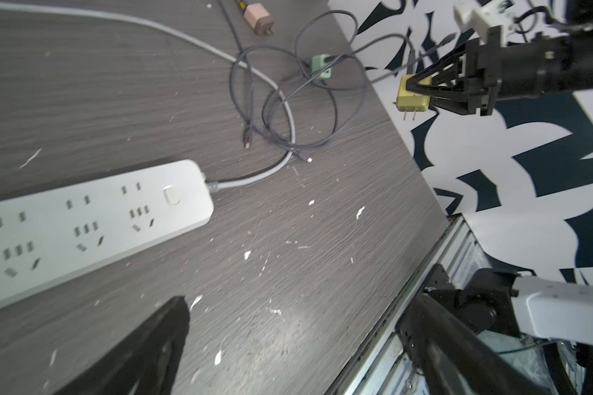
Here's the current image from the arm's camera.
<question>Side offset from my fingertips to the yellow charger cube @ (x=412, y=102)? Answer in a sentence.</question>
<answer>For the fingers to line up with the yellow charger cube @ (x=412, y=102), the hand should shift 17.0cm to the right.</answer>
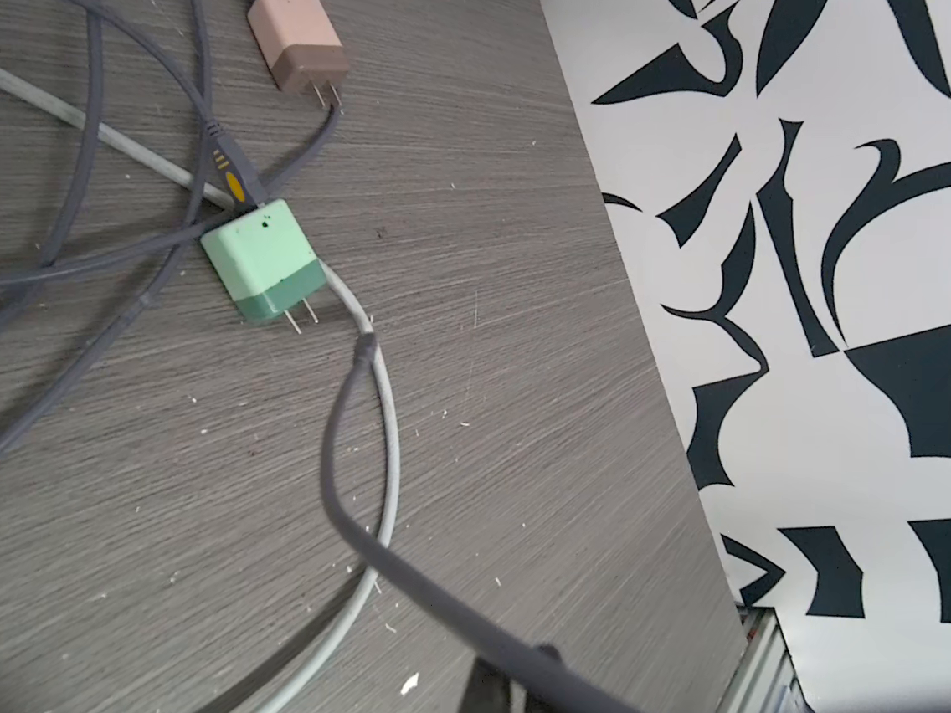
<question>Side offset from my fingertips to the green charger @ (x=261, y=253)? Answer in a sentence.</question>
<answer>For the fingers to line up with the green charger @ (x=261, y=253), the hand should shift 11.8cm to the left.</answer>
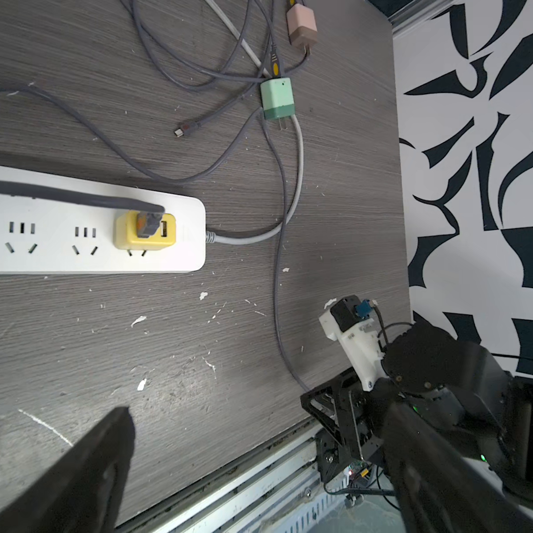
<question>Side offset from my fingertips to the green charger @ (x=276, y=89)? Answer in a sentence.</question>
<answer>For the fingers to line up with the green charger @ (x=276, y=89), the hand should shift 3.2cm to the right.</answer>
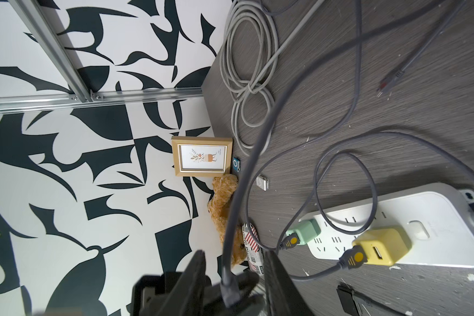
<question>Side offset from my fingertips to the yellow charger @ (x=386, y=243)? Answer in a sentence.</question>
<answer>For the fingers to line up with the yellow charger @ (x=386, y=243), the hand should shift 16.3cm to the right.</answer>
